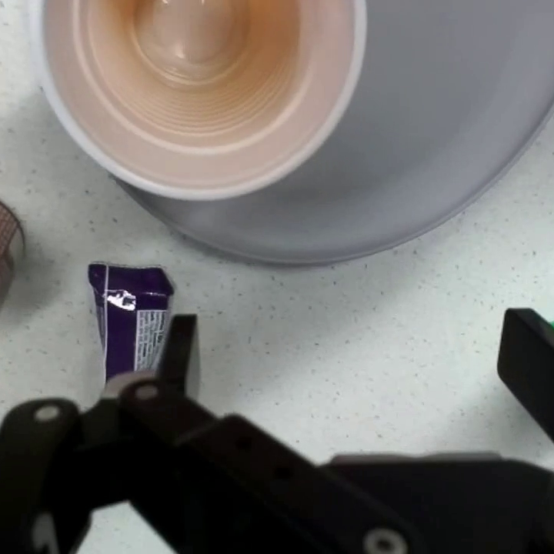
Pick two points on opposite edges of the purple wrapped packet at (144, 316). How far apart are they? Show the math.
Actual span: about 4.0 cm
Edge pixels: (98, 324), (170, 312)
Span in pixels = sqrt((170 - 98)^2 + (324 - 312)^2) = 73 px
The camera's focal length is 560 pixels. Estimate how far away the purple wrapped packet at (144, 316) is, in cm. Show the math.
Depth = focal length * actual span / span in pixels = 560 * 4.0 / 73 = 30.7 cm
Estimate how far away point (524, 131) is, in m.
0.305
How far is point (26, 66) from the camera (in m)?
0.264
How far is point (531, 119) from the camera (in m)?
0.302
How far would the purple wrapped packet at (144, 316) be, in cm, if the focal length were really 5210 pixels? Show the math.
Depth = focal length * actual span / span in pixels = 5210 * 4.0 / 73 = 285.5 cm
